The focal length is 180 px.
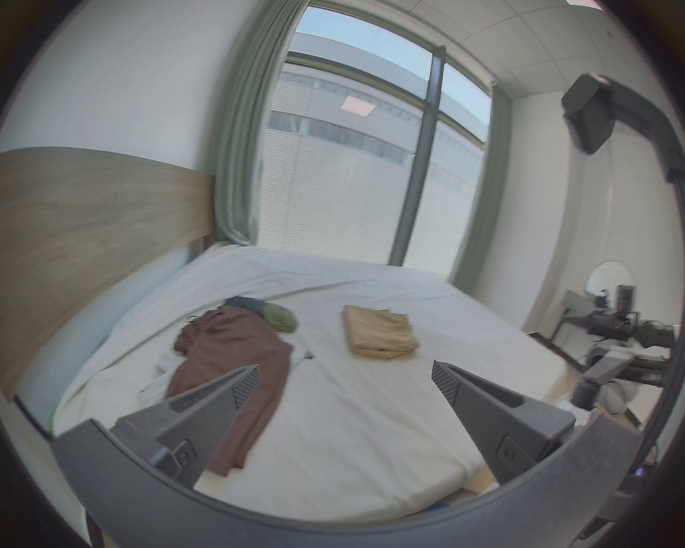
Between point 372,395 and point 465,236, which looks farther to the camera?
point 465,236

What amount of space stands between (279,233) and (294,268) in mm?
535

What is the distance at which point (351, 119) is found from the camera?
1.276 meters

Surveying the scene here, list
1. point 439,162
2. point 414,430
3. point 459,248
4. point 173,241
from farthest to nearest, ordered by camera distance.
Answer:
point 459,248
point 439,162
point 173,241
point 414,430

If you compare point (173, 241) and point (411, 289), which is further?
point (411, 289)

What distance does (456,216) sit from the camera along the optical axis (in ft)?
5.892

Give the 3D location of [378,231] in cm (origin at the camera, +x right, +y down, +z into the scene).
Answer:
(34.8, -40.6, 172.4)

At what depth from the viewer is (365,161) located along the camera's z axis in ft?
4.759

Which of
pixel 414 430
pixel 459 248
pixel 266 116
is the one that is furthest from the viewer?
pixel 459 248

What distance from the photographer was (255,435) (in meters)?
0.240

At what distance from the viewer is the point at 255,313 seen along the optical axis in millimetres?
528

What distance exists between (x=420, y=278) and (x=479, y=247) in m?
1.025

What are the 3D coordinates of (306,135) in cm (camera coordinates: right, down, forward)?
(-28.1, -110.0, 123.3)

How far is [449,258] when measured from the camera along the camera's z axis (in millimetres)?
1954

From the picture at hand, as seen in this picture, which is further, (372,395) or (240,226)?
(240,226)

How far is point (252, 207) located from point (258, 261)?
46.4cm

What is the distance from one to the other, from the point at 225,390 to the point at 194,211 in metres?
1.180

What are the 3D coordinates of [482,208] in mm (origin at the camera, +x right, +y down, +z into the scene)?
(1518, -706, 1633)

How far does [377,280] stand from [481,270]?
1620 mm

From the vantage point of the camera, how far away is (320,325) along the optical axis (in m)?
0.622

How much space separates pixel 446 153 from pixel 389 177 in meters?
0.728

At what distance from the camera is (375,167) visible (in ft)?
4.886

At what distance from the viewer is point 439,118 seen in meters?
1.367
